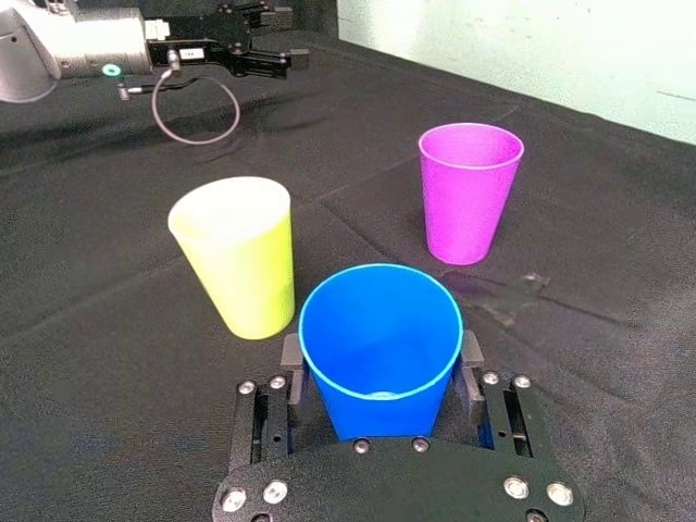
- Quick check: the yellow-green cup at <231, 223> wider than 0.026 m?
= Yes.
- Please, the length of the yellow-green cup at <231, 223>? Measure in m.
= 0.092
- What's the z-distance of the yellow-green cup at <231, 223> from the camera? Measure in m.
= 0.252
